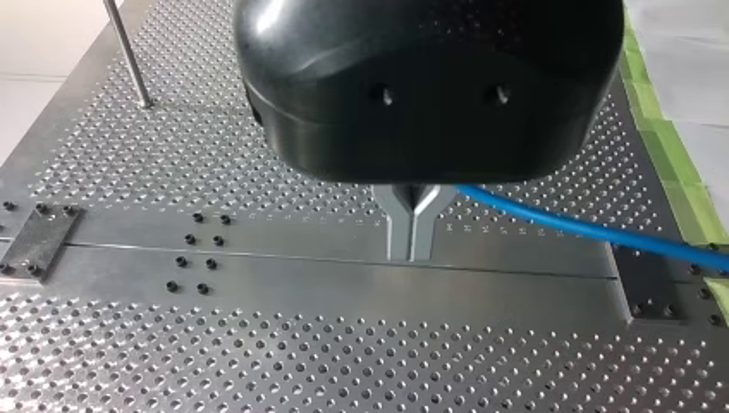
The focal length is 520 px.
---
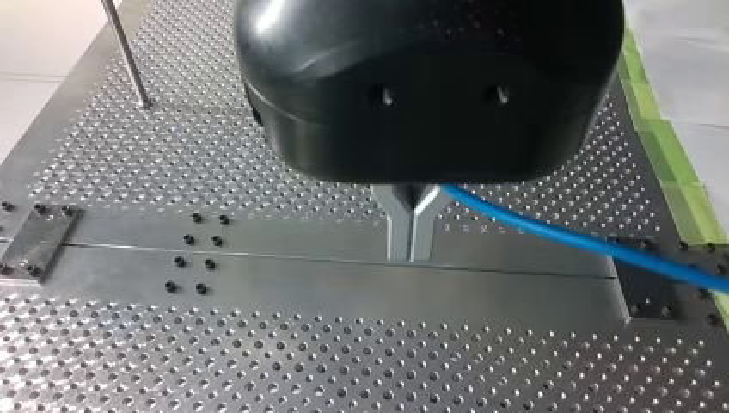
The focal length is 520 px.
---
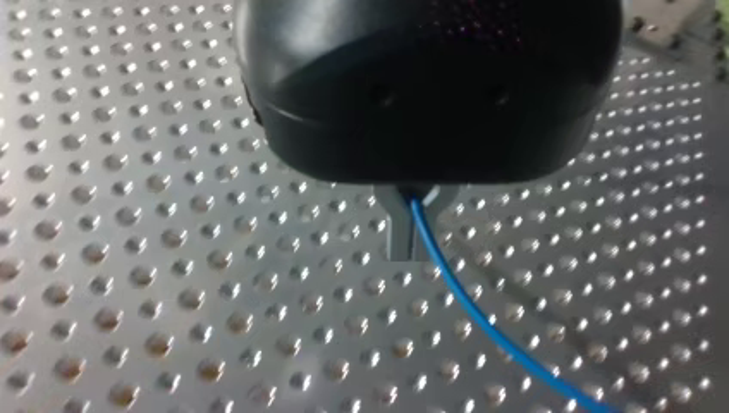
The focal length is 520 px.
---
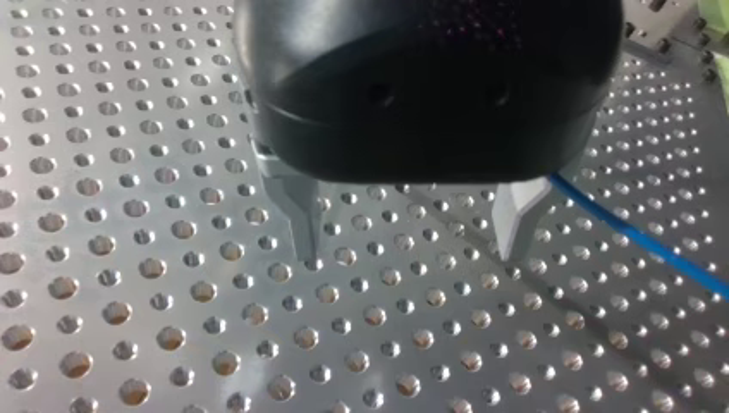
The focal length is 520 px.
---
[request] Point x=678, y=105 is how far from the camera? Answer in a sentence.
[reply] The camera sees point x=678, y=105 at a depth of 36.3 cm.
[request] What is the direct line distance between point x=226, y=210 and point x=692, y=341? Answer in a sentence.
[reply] The Euclidean distance from point x=226, y=210 to point x=692, y=341 measures 21.3 cm.
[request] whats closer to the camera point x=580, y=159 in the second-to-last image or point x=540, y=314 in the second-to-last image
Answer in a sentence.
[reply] Depth-wise, of point x=580, y=159 in the second-to-last image and point x=540, y=314 in the second-to-last image, the nearer is point x=540, y=314 in the second-to-last image.
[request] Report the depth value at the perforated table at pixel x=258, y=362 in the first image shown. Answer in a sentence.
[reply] Along the camera's viewing axis, the perforated table at pixel x=258, y=362 in the first image shown is 47.1 cm out.
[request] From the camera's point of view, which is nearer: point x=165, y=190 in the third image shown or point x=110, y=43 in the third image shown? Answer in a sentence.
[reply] Looking at point x=165, y=190 in the third image shown and point x=110, y=43 in the third image shown, what sits nearer the lens is point x=165, y=190 in the third image shown.
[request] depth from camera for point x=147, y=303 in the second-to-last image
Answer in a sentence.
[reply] Point x=147, y=303 in the second-to-last image lies at roughly 19.2 cm from the camera.
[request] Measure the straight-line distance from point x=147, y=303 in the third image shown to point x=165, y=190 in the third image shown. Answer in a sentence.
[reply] distance from point x=147, y=303 in the third image shown to point x=165, y=190 in the third image shown is roughly 5.2 cm
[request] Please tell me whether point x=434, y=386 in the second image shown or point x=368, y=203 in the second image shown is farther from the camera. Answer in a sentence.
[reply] From the camera's viewpoint, the farther of point x=434, y=386 in the second image shown and point x=368, y=203 in the second image shown is point x=368, y=203 in the second image shown.
